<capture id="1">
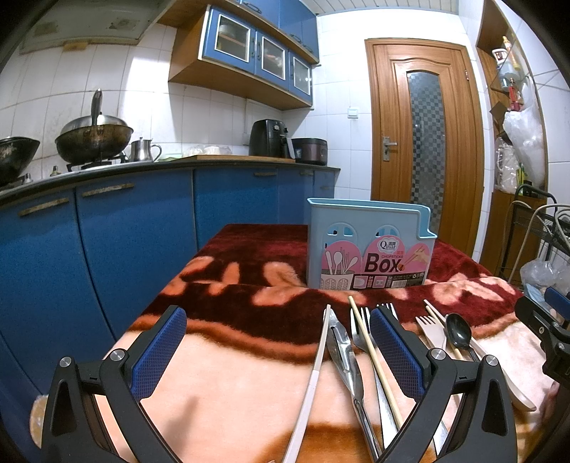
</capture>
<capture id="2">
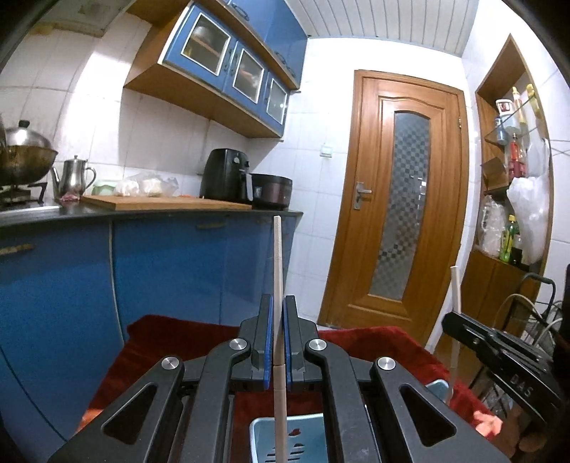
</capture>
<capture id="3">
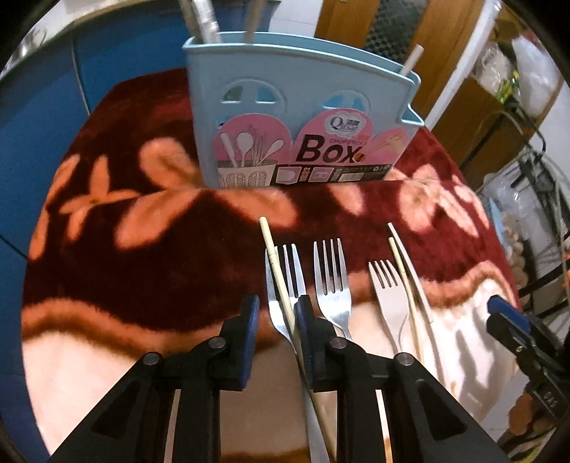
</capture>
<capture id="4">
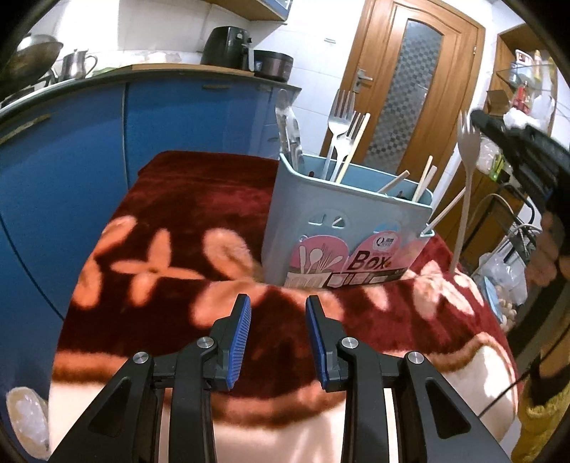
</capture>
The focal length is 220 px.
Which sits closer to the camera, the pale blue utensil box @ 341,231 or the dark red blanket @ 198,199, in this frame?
The pale blue utensil box
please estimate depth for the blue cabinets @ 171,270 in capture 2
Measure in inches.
23.9 inches
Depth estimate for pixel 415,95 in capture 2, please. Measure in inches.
41.8 inches
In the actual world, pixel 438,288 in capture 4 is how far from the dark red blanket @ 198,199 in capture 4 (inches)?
14.2 inches
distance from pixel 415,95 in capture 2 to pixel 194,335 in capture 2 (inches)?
70.3 inches
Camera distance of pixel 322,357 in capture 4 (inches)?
2.9 inches
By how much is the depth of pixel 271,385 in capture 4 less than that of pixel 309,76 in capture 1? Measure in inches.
50.3 inches
